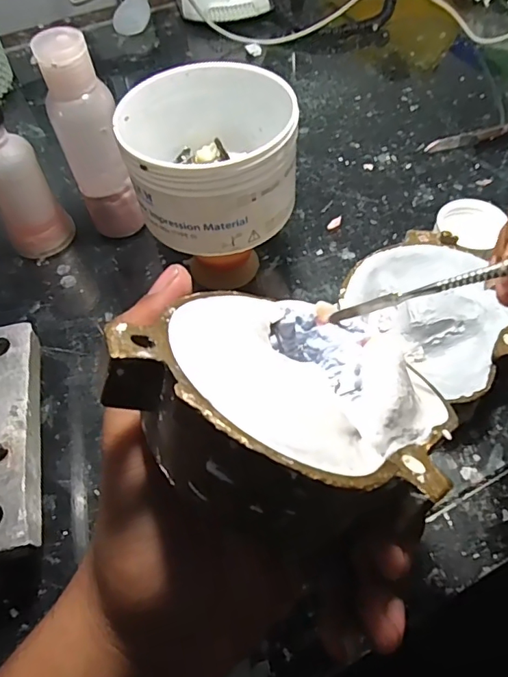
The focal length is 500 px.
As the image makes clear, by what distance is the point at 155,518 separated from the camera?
143 millimetres

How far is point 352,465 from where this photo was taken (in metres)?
0.12

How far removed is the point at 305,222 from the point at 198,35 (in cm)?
30.3

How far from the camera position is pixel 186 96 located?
289 millimetres

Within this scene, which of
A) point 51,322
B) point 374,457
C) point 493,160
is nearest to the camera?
point 374,457

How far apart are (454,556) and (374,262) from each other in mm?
158

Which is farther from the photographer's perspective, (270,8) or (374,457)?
(270,8)

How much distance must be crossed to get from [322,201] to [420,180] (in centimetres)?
7.7

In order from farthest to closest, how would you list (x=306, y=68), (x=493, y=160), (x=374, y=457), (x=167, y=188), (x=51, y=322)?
1. (x=306, y=68)
2. (x=493, y=160)
3. (x=51, y=322)
4. (x=167, y=188)
5. (x=374, y=457)

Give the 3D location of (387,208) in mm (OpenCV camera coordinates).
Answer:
(96, -94, 360)

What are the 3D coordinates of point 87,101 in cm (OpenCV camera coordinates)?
(-9.2, -13.0, 27.5)

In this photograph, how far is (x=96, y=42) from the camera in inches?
19.86

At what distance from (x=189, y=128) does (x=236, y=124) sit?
2.9cm

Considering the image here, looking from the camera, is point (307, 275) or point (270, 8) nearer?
point (307, 275)

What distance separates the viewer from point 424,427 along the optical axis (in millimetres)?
156

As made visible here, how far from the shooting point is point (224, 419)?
0.376 feet

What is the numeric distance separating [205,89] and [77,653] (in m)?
0.28

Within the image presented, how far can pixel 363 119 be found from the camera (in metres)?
0.42

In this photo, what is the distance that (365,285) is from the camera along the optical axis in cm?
27.9

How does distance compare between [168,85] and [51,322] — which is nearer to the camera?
[168,85]

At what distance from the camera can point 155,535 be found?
0.14 metres

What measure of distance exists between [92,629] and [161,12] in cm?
59.2

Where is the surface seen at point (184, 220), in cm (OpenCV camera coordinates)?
(-3.5, -6.0, 25.5)
